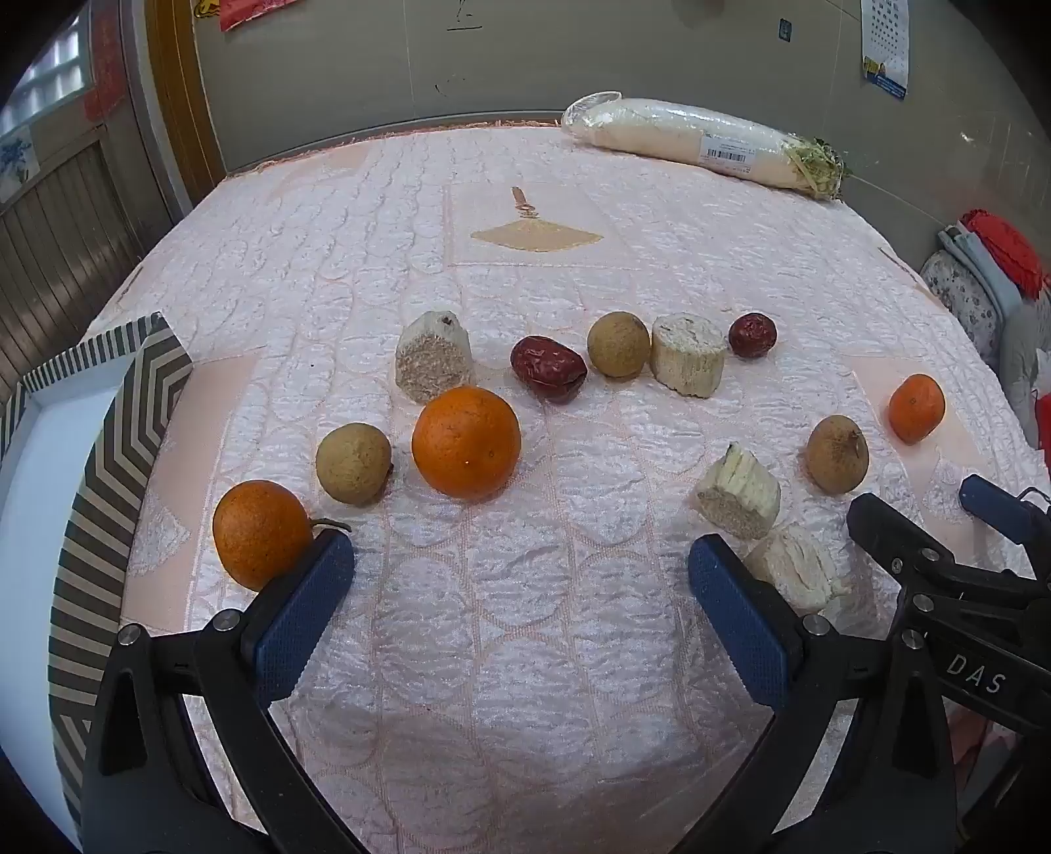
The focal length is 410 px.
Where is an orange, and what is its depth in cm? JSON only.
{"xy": [466, 442], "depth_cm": 10.5}
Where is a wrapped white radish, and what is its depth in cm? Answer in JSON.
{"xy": [703, 141], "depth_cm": 28.8}
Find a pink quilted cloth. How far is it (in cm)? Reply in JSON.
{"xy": [525, 230], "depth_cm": 22.4}
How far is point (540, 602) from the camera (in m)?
0.104
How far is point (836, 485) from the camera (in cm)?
11.2
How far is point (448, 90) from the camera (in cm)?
47.0
